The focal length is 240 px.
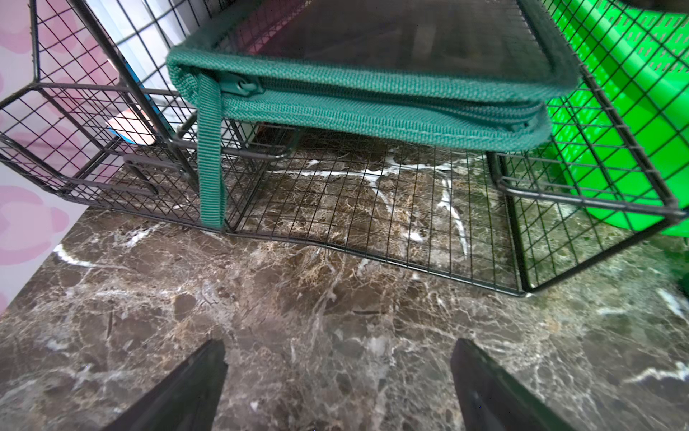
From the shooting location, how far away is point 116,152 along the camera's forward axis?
25.8 cm

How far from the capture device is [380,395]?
13.8 centimetres

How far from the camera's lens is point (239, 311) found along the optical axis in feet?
0.546

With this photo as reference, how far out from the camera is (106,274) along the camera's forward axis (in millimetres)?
186

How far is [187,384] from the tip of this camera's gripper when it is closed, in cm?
5.0

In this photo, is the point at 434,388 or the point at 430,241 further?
the point at 430,241

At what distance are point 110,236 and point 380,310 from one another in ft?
0.754

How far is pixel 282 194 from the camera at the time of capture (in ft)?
0.719

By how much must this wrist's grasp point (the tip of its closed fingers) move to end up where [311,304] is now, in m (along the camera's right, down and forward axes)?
(-0.018, 0.007, 0.071)

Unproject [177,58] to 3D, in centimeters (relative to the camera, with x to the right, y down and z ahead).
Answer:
(-7.3, -6.7, 11.0)

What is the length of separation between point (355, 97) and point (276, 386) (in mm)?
155

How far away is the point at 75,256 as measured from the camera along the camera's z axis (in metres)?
0.196

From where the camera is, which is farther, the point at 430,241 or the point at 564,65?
the point at 430,241

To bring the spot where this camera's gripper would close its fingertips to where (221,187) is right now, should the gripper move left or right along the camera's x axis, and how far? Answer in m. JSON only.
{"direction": "left", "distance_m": 0.061}

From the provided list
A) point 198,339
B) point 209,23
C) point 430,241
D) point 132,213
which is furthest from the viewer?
point 132,213

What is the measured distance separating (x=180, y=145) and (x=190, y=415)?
109 millimetres

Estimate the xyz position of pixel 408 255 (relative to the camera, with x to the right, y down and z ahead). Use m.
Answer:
(0.054, 0.029, 0.181)

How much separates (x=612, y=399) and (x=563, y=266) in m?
0.073

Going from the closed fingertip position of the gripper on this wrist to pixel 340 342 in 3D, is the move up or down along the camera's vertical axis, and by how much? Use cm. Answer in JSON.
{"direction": "down", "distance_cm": 2.5}

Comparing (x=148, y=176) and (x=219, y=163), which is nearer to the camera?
(x=219, y=163)

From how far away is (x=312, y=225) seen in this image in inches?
7.88

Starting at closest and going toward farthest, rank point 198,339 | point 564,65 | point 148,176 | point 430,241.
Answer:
1. point 564,65
2. point 198,339
3. point 430,241
4. point 148,176

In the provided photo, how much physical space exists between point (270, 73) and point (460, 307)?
17.0 cm

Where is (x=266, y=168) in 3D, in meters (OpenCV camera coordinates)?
(-0.068, -0.042, 0.235)

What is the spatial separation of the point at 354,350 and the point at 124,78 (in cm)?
17.3

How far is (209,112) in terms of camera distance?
116 millimetres

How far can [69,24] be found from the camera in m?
0.218
